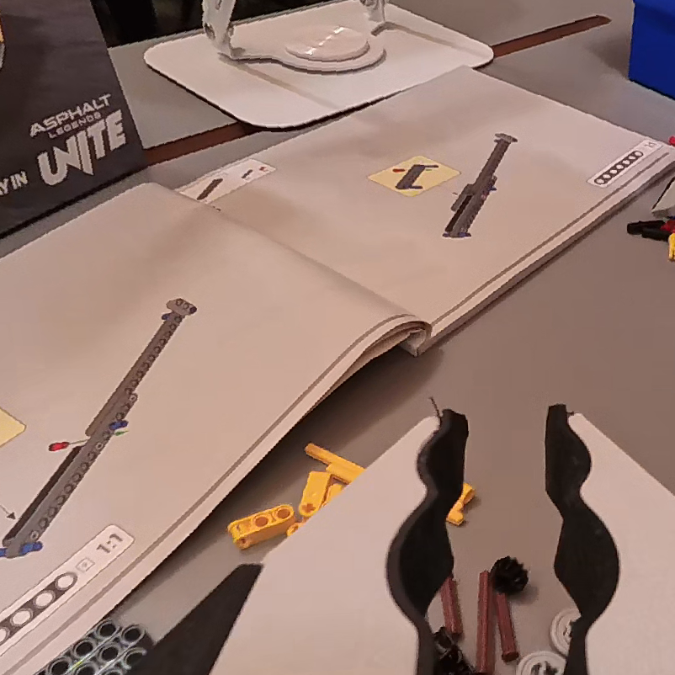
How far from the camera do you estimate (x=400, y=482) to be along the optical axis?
0.11m

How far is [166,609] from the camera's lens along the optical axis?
0.23 meters

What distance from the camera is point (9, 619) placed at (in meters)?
0.24

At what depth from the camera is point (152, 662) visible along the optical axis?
8.1 cm

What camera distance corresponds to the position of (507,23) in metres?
0.66
